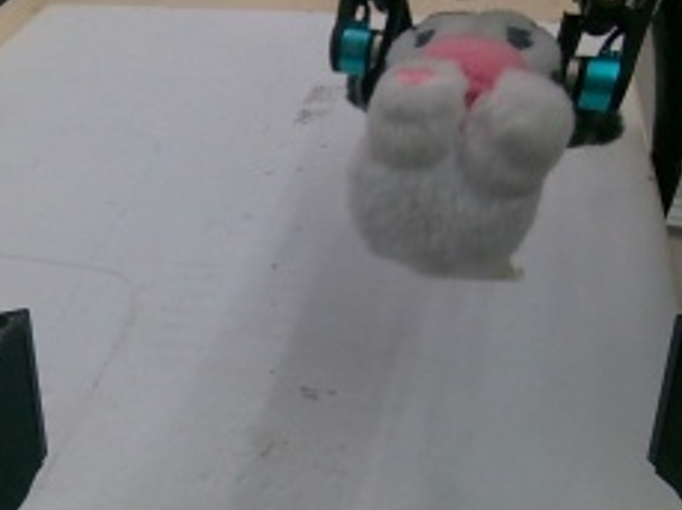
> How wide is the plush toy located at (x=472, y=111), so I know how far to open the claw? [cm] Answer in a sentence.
The span of the plush toy located at (x=472, y=111) from edge to edge is 4.1 cm.
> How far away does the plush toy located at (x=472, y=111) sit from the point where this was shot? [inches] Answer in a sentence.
The plush toy located at (x=472, y=111) appears at a camera distance of 5.5 in.
